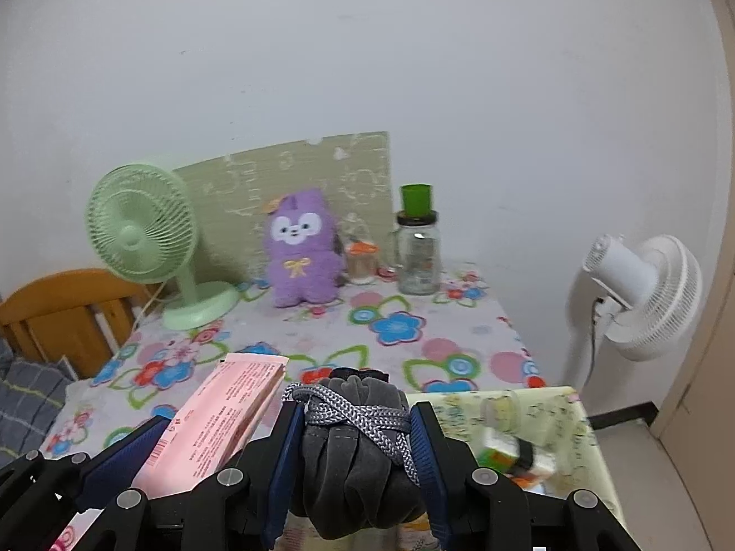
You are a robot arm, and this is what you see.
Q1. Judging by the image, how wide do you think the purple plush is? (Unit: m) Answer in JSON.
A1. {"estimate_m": 0.12}

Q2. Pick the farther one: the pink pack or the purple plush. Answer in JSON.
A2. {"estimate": "purple plush"}

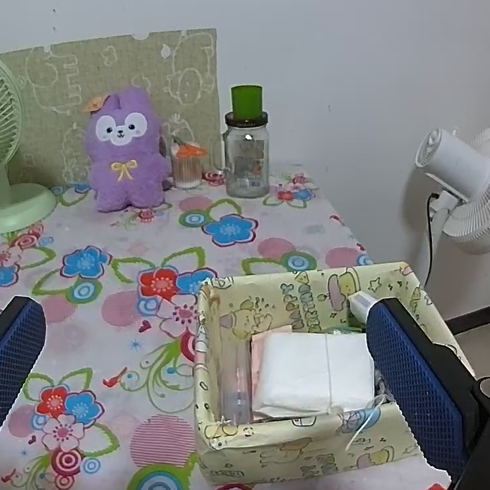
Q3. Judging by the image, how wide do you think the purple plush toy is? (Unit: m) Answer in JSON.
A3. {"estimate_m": 0.13}

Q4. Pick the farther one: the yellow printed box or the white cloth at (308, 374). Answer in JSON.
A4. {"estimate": "yellow printed box"}

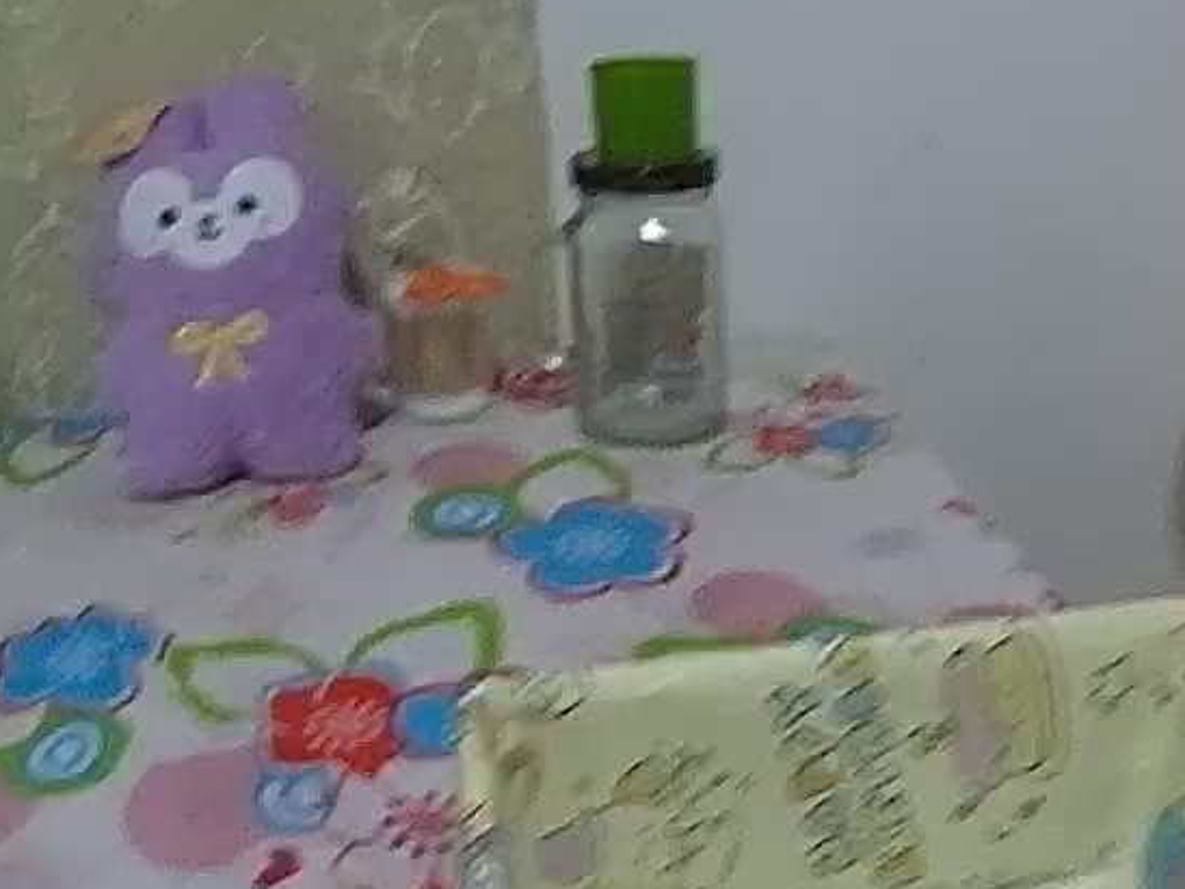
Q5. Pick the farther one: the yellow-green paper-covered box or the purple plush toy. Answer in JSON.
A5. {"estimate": "purple plush toy"}

